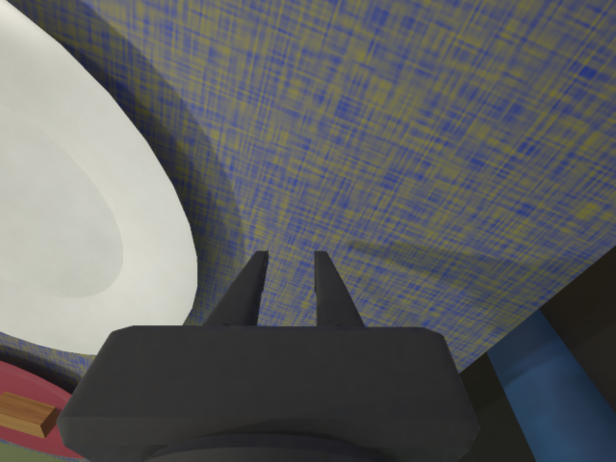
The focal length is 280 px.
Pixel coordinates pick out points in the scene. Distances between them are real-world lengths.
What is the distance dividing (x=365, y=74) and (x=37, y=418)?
1.575 feet

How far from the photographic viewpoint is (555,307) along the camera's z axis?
0.344 meters

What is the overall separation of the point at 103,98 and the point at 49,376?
34.0cm

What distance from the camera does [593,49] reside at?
106 mm

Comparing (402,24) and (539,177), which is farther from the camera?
(539,177)

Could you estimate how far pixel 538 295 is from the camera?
0.168m

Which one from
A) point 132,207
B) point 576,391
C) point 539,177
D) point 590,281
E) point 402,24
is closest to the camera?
point 402,24

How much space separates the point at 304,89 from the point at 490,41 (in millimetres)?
74

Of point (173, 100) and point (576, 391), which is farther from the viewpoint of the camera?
point (576, 391)

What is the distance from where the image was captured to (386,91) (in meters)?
0.122

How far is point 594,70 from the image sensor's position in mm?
110

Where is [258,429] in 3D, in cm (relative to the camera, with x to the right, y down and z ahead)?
(-1.1, 4.4, 6.2)

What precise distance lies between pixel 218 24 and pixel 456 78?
0.101 m

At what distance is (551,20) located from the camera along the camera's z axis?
104 millimetres

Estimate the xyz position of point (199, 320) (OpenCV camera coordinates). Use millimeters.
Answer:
(-85, 70, 222)

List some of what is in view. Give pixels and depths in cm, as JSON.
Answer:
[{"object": "block", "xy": [27, 415], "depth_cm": 32.2}, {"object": "plate", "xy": [80, 205], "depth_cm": 17.1}]

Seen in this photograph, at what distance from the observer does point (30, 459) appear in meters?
0.446

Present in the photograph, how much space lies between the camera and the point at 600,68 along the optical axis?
0.358ft
